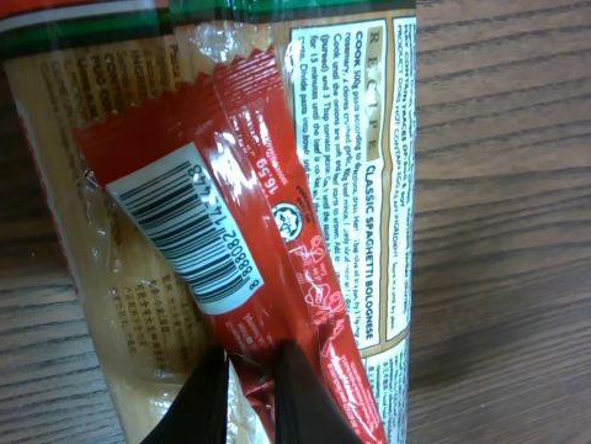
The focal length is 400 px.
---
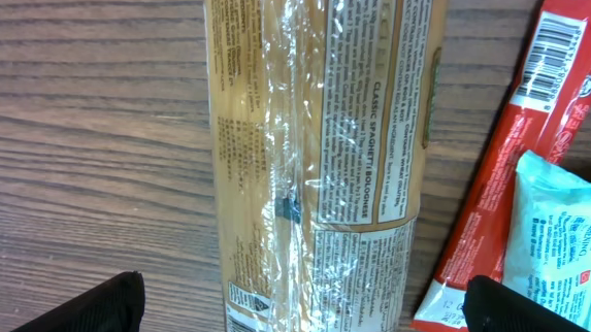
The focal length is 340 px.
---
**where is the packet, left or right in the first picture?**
left

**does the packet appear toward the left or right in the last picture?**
right

